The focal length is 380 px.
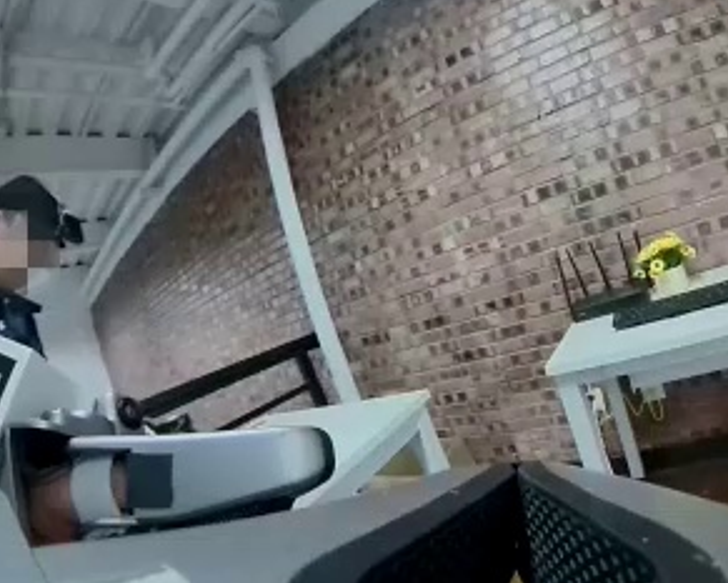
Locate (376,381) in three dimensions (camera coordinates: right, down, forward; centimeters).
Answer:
(5.2, 46.6, 198.4)

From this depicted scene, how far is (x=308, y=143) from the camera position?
201.2 cm

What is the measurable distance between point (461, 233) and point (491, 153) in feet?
1.141

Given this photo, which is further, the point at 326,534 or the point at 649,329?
the point at 649,329

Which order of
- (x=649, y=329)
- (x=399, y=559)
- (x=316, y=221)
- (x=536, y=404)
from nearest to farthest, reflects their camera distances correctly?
(x=399, y=559)
(x=649, y=329)
(x=536, y=404)
(x=316, y=221)

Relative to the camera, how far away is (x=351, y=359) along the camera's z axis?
2076 millimetres

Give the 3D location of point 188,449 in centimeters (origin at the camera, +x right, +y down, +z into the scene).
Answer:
(-6.9, 5.8, 14.4)

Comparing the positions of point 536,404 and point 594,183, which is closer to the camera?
point 594,183

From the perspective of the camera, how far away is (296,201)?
7.029 feet

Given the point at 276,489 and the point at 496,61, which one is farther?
the point at 496,61

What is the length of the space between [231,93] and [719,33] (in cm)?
258.8

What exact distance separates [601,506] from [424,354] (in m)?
1.707

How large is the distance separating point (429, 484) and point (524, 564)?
3.8cm

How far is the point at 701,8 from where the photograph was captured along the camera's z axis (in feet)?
2.330

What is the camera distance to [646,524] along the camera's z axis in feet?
0.173

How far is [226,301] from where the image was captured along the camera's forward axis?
2870 mm

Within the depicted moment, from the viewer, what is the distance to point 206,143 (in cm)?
271.3

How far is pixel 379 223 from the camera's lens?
1777 millimetres

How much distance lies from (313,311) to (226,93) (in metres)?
1.516

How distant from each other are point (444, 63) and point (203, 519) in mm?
1676

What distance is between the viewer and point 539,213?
1.259 metres

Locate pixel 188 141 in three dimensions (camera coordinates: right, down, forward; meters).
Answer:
(-1.326, -1.049, 2.755)

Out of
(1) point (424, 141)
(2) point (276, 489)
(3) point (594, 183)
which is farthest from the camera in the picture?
(1) point (424, 141)
